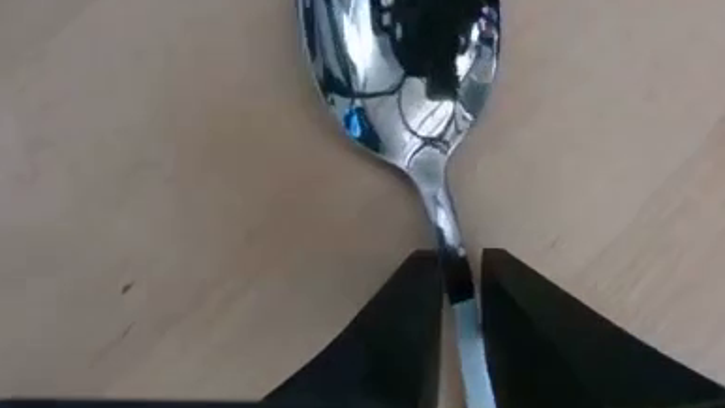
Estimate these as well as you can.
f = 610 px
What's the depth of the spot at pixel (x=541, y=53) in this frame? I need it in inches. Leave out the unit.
3.7
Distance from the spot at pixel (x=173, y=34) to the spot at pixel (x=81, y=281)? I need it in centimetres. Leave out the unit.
3.8
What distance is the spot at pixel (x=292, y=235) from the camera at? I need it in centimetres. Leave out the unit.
9.4
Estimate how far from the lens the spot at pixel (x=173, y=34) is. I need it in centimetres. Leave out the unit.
8.9
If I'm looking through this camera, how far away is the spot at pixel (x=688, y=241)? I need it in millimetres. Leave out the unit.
102
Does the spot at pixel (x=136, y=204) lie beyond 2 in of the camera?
Yes.
